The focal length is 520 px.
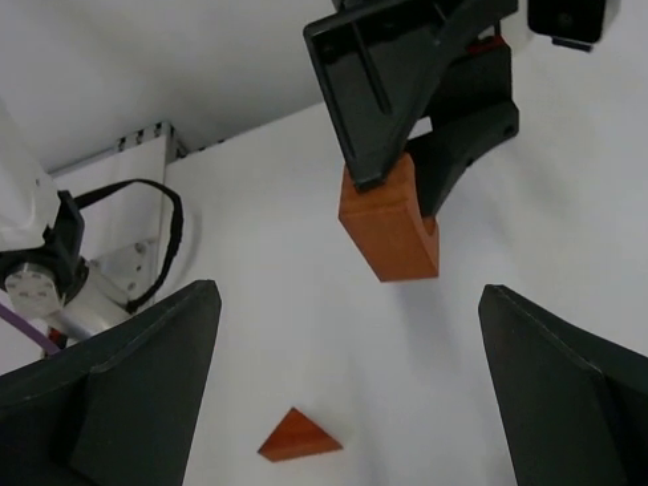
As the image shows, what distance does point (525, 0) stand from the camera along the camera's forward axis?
26.1 cm

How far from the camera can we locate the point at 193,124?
79.9 centimetres

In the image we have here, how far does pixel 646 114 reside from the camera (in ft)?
1.562

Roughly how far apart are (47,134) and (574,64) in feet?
2.381

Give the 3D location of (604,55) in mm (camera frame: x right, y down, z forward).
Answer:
(308, -206, 546)

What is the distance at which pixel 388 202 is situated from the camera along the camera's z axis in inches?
8.24

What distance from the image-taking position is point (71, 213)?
18.21 inches

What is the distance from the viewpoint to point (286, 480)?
39.4cm

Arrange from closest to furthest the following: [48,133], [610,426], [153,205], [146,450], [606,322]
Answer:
[610,426], [146,450], [606,322], [153,205], [48,133]

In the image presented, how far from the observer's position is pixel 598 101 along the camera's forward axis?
0.508 meters

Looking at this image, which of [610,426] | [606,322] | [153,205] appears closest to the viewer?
[610,426]

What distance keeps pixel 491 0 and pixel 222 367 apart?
1.221 ft

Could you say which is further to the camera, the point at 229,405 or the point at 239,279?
the point at 239,279

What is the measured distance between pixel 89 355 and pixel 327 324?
373 millimetres

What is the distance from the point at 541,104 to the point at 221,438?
0.449 metres

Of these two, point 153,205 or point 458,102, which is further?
point 153,205

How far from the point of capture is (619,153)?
46.1 cm

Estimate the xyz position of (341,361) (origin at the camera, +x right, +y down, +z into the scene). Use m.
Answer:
(0.015, 0.098, 0.437)

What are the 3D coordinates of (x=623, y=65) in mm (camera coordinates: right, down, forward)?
(317, -188, 526)

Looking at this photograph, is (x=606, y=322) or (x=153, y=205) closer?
(x=606, y=322)

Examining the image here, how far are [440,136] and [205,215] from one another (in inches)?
15.07

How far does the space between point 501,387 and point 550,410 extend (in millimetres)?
33

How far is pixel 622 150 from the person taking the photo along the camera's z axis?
46.2 cm
